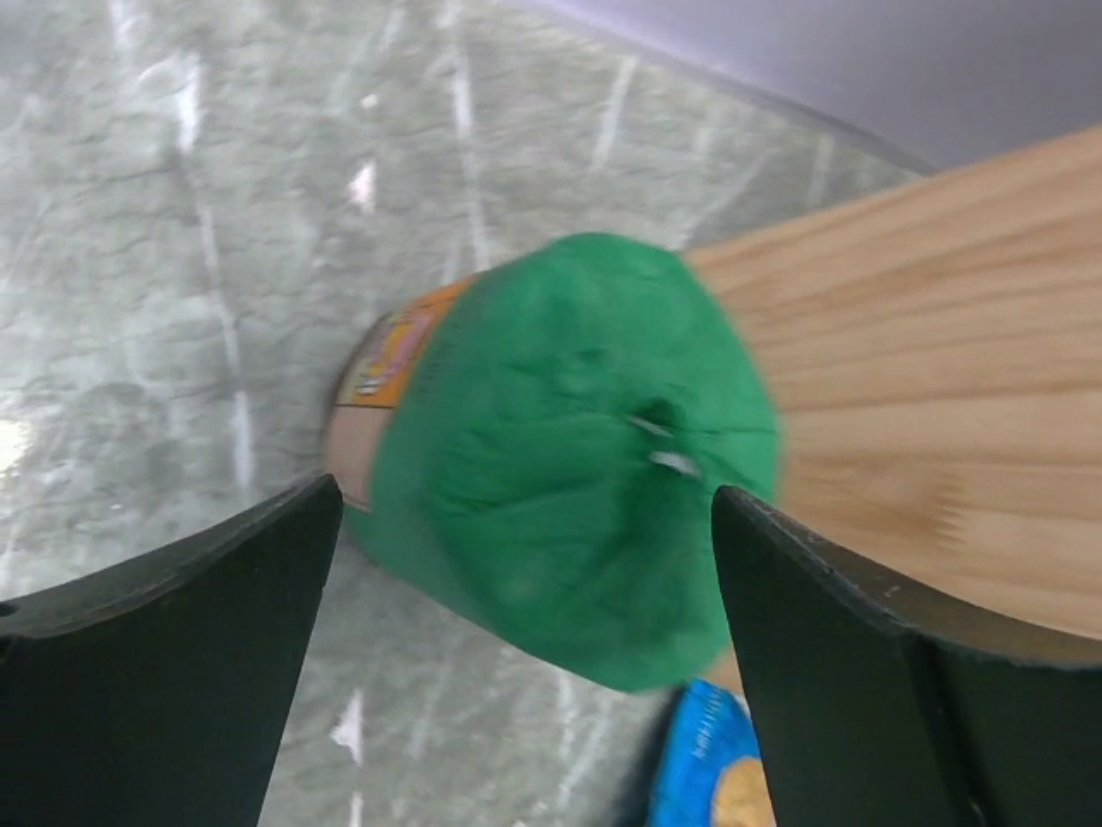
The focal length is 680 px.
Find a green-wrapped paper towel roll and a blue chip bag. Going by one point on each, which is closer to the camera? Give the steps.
Green-wrapped paper towel roll: pixel (579, 388), depth ≈ 14.8 cm
Blue chip bag: pixel (713, 739), depth ≈ 30.8 cm
Compare the depths: 14.8 < 30.8
Answer: green-wrapped paper towel roll
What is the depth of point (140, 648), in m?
0.079
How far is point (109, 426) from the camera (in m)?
0.203
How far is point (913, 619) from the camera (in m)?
0.076
